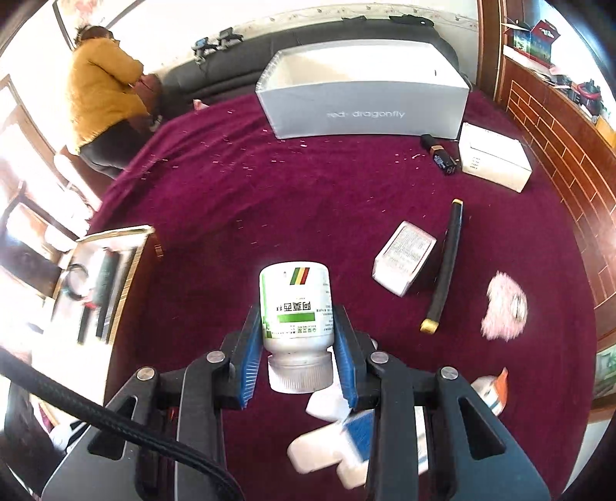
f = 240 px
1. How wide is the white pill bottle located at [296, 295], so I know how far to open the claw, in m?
0.031 meters
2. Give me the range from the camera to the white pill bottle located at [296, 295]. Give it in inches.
4.0 inches
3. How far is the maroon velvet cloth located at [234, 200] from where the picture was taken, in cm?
29.1 centimeters
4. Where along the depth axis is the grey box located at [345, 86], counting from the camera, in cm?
23.9 centimeters
